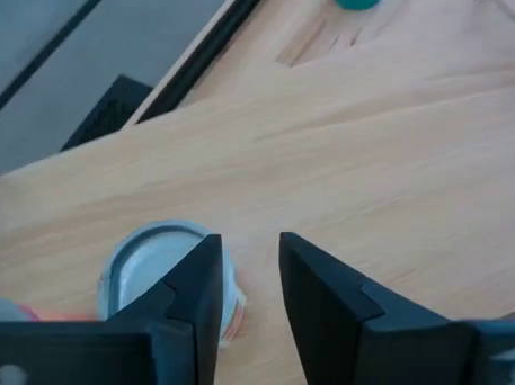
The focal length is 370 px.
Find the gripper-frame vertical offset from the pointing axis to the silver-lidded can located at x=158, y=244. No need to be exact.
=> Down by 31mm.
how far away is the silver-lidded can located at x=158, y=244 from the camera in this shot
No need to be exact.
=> 175mm.
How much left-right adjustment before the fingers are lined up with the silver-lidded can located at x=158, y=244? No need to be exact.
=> Left by 38mm.
